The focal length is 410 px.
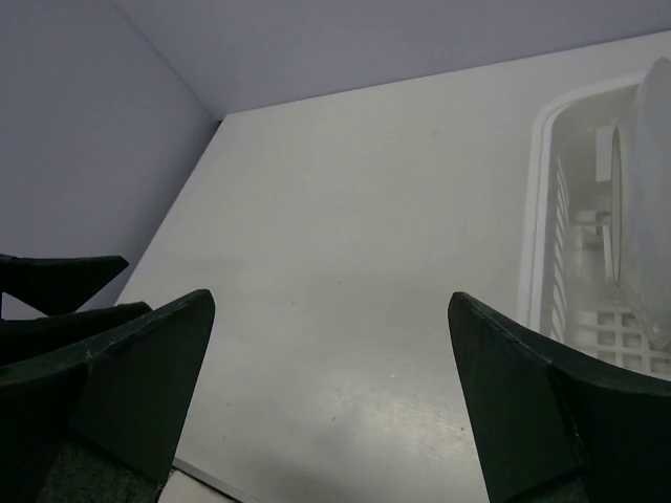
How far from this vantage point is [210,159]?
90.4 cm

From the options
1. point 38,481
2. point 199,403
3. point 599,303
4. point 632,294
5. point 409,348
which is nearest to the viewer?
point 38,481

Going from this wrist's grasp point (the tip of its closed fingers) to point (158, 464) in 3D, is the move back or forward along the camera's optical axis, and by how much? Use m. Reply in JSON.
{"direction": "back", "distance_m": 0.041}

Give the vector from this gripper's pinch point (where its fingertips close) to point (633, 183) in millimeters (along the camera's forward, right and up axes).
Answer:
(115, 193, 61)

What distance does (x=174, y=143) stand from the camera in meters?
0.961

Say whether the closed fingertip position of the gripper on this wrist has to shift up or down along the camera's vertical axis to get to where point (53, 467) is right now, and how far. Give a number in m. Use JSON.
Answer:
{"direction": "down", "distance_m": 0.019}

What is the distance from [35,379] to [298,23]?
77.3 cm

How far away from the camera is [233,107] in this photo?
984 millimetres

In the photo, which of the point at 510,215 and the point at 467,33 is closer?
the point at 510,215

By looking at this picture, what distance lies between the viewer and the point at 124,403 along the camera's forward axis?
0.303 feet

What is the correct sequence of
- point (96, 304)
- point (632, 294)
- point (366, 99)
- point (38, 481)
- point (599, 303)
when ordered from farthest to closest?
point (96, 304), point (366, 99), point (599, 303), point (632, 294), point (38, 481)

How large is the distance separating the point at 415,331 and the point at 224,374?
278 millimetres

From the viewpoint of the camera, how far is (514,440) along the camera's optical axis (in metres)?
0.091

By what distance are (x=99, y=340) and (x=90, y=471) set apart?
1.13 inches

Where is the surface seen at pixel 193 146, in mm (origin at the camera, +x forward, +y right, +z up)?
(1004, -371, 251)

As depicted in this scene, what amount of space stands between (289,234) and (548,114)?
0.409 m

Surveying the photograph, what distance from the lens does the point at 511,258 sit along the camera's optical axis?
18.54 inches

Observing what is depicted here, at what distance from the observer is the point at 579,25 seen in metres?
0.573

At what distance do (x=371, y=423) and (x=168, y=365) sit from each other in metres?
0.374

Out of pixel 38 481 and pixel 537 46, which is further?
pixel 537 46

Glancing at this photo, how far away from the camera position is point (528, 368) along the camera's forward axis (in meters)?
0.084

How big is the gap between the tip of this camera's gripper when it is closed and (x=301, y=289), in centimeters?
44.4

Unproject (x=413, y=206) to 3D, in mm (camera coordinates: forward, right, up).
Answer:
(575, 96, 58)

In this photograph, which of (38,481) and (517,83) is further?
(517,83)

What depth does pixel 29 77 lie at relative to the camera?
0.717m

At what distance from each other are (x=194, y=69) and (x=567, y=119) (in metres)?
0.815

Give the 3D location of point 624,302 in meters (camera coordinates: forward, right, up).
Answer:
(0.387, 0.266, -0.051)
